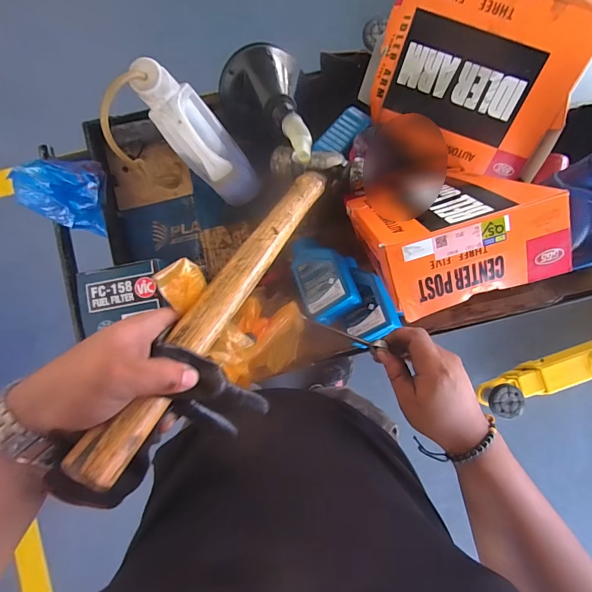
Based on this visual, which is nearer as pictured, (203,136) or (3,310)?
(203,136)

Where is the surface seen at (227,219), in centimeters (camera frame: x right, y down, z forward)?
(-11.1, -12.4, 60.6)

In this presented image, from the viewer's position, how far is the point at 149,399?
259mm

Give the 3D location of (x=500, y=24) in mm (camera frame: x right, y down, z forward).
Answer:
(259, -341, 458)

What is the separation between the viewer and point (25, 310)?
171.0cm

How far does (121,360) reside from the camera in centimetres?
24.1

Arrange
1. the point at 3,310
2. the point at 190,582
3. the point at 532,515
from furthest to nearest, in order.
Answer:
the point at 3,310, the point at 532,515, the point at 190,582

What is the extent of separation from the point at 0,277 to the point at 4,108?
700 mm

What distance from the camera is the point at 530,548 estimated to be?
31.7 cm

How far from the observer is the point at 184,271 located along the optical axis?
311 mm

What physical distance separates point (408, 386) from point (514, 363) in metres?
1.304

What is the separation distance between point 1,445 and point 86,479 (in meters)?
0.058

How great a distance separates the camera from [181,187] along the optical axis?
62.3 centimetres

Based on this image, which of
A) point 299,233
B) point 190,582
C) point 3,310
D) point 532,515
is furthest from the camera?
point 3,310

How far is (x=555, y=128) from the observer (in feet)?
1.630

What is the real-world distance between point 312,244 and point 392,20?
0.328 m

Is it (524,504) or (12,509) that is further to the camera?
(524,504)

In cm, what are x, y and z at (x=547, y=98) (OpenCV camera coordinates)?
(34.0, -26.6, 48.2)

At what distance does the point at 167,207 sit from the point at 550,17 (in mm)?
588

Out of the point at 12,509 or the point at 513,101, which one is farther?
the point at 513,101

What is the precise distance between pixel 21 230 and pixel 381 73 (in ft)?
5.735

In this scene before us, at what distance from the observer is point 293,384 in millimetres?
1282

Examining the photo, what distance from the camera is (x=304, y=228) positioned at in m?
0.606
